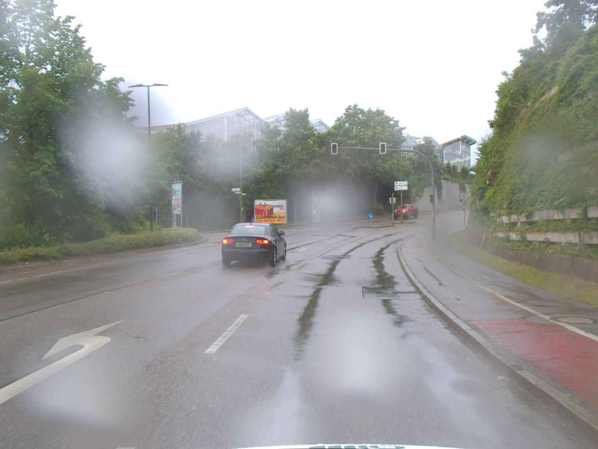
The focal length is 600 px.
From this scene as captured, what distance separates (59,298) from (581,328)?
9183 mm

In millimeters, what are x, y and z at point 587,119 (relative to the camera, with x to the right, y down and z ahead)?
(7923, -2746, 16239)

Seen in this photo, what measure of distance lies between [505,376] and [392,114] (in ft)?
205

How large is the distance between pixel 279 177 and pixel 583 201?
183 feet

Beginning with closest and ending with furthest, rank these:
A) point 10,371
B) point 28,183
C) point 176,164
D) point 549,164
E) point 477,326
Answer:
point 10,371
point 477,326
point 549,164
point 28,183
point 176,164

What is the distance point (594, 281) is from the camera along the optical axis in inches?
510

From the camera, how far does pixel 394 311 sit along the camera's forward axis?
10.3 metres

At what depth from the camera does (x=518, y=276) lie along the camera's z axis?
15.3 m

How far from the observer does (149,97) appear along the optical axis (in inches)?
1262

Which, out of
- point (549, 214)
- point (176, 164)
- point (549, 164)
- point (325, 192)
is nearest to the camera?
point (549, 214)

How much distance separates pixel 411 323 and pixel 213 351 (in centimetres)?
348

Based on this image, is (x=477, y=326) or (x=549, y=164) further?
(x=549, y=164)

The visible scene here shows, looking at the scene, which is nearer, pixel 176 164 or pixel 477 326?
pixel 477 326

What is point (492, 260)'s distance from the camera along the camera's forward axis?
19716 millimetres

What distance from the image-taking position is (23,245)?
65.6 feet

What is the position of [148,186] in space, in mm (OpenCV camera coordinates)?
(-7680, -1833, 31262)

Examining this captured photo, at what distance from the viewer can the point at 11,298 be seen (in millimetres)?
11803

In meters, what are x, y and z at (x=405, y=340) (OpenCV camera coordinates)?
(1.42, 1.48, 8.01)

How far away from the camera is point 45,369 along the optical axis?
6.28m

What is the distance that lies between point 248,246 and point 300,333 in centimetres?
1093

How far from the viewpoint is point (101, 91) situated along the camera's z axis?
80.2 ft

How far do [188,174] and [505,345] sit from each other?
62366mm

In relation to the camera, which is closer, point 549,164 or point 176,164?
point 549,164
